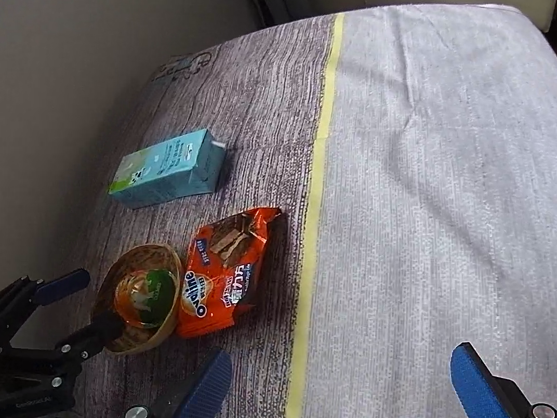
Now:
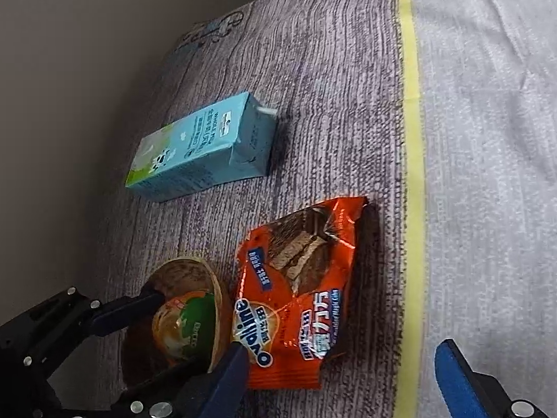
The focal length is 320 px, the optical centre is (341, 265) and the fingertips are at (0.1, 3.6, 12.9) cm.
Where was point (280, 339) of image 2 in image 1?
[212, 295]
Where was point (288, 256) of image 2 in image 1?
[223, 245]
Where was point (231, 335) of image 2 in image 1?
[181, 295]
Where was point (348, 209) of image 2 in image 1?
[265, 215]
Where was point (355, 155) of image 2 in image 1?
[276, 179]
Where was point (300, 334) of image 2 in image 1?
[224, 291]
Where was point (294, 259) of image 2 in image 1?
[226, 247]
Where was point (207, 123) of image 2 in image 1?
[174, 150]
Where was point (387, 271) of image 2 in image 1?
[290, 259]
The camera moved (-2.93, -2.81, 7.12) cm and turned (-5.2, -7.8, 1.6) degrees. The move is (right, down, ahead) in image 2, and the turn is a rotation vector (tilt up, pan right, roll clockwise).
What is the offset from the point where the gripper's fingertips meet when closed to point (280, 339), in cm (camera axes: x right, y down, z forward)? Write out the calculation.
In image 1: (212, 295)
Lens distortion: small
Without the rotation = (212, 295) rotated by (5.2, 7.8, -1.6) degrees = (261, 268)
Shift in y = 268 - 339 = -71 px
Pixels from centre = 268 - 265 = 3 px
Depth = (focal length × move down - pixels from centre × move ahead) / shift = (320 × (-2.81) - 3 × 7.12) / (-71) = (-899.2 - 21.36) / (-71) = -920.56 / (-71) = 13.0 cm
Right of the camera ≈ -2.6 cm
Down from the camera ≈ 3.1 cm
Offset = (right, down, depth) - fingertips = (-2.6, 3.1, 13.0) - (0.1, 3.6, 12.9) = (-2.7, -0.5, 0.1) cm
Would closing now pinch that exact spot? maybe
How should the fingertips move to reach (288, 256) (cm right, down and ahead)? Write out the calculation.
In image 1: (223, 245)
Lens distortion: small
Without the rotation = (223, 245) rotated by (5.2, 7.8, -1.6) degrees = (269, 220)
Shift in y = 220 - 256 = -36 px
Pixels from centre = 220 - 265 = -45 px
Depth = (focal length × move down - pixels from centre × move ahead) / shift = (320 × (-2.81) - (-45) × 7.12) / (-36) = (-899.2 - (-320.4)) / (-36) = -578.8 / (-36) = 16.1 cm
Right of the camera = (x - centre x) × depth / focal length = (288 - 341) × 16.1 / 320 = -2.7 cm
Down from the camera = (y - centre y) × depth / focal length = (256 - 265) × 16.1 / 320 = -0.5 cm
Offset = (right, down, depth) - fingertips = (-2.7, -0.5, 16.1) - (0.1, 3.6, 12.9) = (-2.8, -4.1, 3.2) cm
Would closing now pinch that exact spot? no
